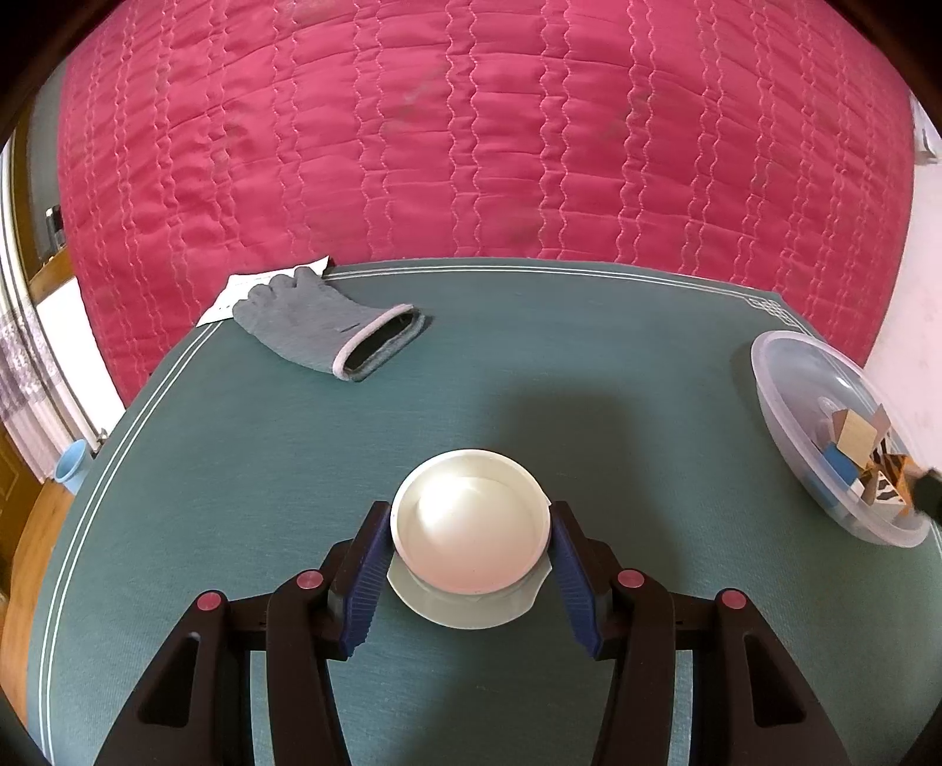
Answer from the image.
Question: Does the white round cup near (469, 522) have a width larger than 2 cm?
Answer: yes

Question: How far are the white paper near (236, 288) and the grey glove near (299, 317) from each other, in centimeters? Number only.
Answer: 17.6

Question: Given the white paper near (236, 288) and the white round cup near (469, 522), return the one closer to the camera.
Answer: white round cup

